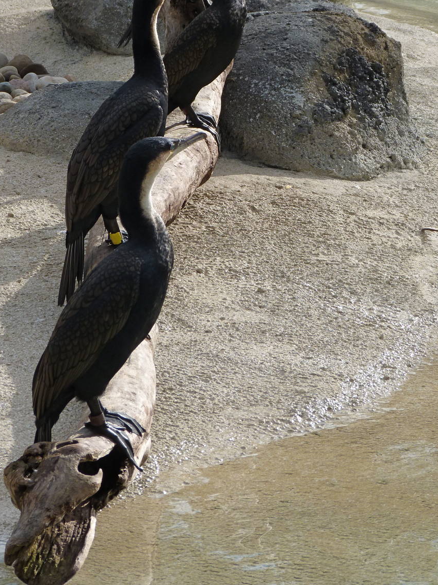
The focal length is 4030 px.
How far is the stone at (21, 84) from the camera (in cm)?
1100.0
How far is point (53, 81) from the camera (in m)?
10.901
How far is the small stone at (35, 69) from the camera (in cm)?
1112.5
